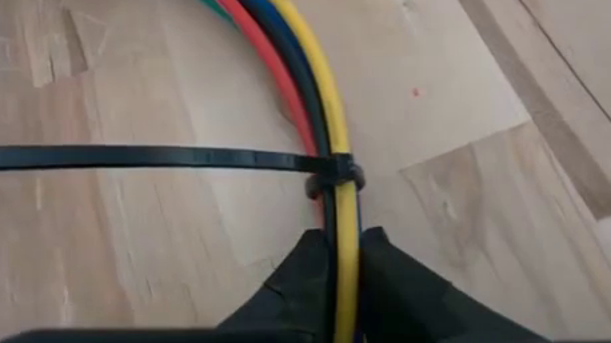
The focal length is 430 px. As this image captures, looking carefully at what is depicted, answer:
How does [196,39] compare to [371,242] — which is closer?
[371,242]

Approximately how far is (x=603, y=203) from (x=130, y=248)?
111 millimetres

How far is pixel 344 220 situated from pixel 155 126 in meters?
0.055

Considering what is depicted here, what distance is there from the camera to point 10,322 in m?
0.101

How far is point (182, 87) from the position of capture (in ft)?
0.373

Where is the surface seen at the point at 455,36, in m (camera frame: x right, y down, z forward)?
(0.039, -0.035, 0.113)

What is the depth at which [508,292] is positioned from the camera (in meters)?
0.094

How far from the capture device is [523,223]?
9.8cm

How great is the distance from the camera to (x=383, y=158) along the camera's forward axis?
10.5 cm

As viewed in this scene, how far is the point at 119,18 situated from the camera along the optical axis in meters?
0.121

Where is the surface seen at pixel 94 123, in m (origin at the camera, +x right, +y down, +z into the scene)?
(-0.055, -0.013, 0.112)

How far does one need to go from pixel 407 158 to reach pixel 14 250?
98 mm

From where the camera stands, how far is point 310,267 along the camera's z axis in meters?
0.081

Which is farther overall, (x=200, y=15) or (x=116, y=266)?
(x=200, y=15)

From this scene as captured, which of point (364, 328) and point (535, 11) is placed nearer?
point (364, 328)

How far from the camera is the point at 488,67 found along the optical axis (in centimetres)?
10.9

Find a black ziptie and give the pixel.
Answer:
(71,158)

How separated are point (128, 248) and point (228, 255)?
24 mm
